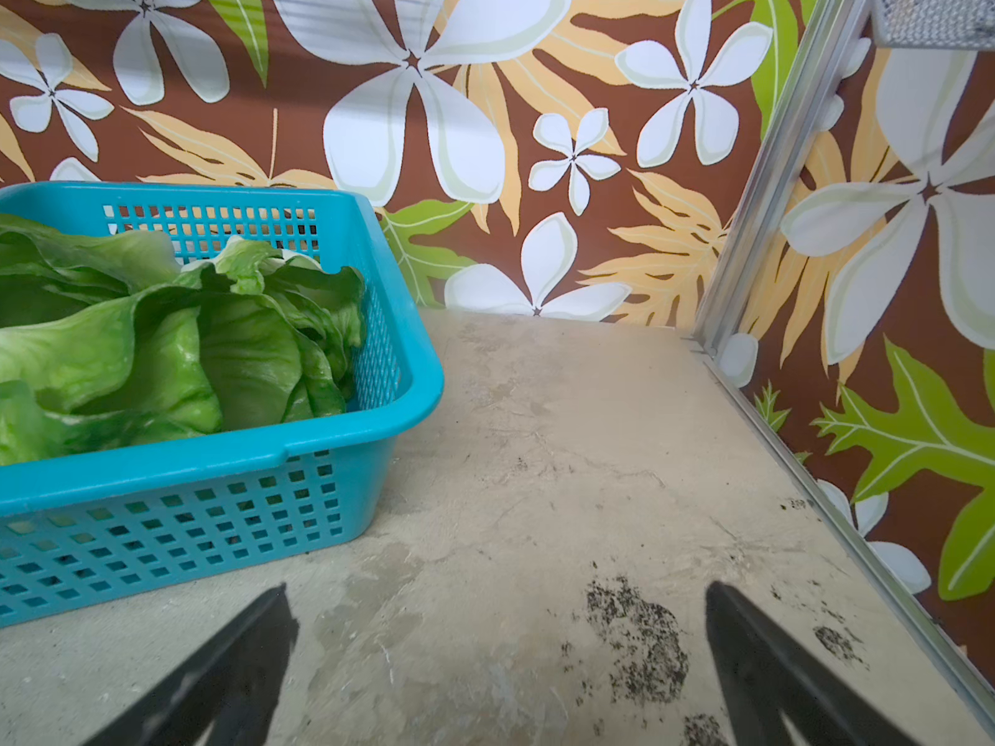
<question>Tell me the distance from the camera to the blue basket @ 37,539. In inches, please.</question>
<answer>5.8</answer>
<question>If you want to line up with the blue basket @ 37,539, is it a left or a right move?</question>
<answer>left</answer>
